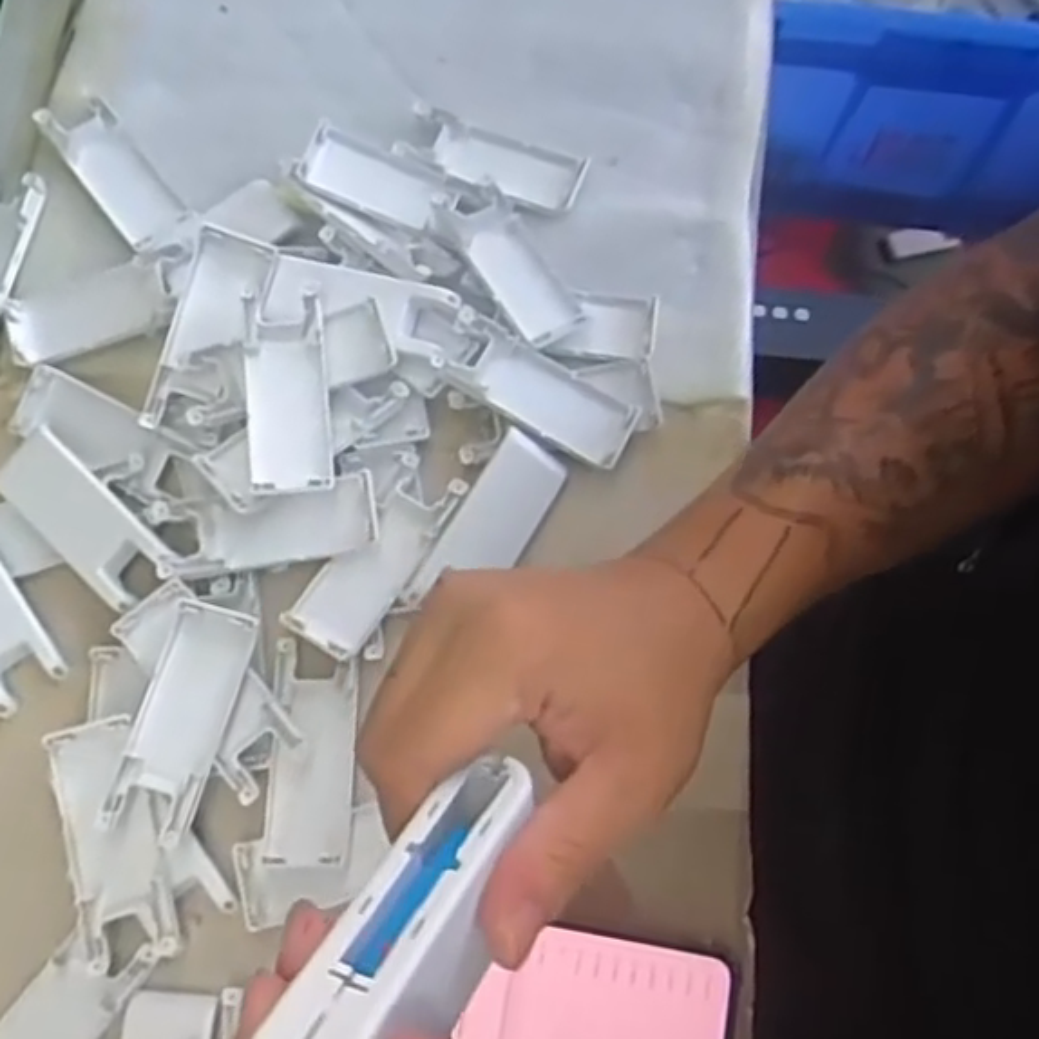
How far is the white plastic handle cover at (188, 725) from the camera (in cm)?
46.5
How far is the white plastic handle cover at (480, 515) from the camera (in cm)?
50.7
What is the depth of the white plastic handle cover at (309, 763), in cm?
47.4
